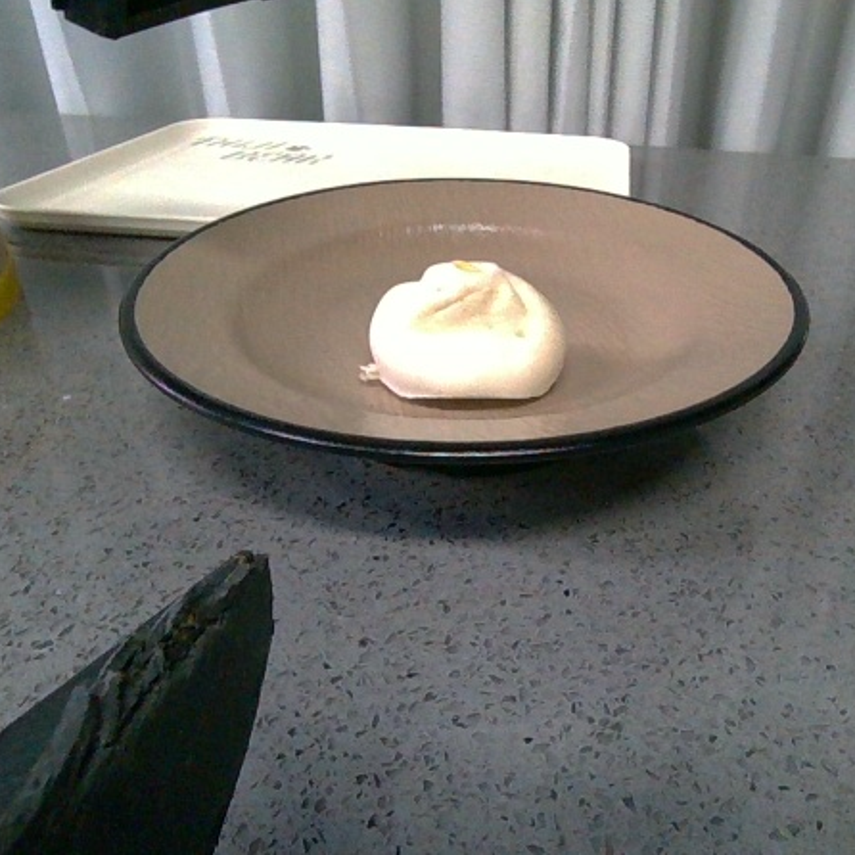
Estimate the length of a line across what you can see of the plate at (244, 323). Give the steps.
True span ≈ 20.4 cm
Edges: (121, 322), (808, 322)
Span in pixels = 808 − 121 = 687 px
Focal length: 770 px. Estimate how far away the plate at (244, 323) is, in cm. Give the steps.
Distance = focal length × true span ÷ span in pixels = 770 × 20.4 ÷ 687 = 22.9 cm
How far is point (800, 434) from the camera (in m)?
0.27
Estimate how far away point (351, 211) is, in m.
0.33
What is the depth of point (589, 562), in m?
0.21
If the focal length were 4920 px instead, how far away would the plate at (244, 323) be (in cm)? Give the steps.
Distance = focal length × true span ÷ span in pixels = 4920 × 20.4 ÷ 687 = 146.1 cm
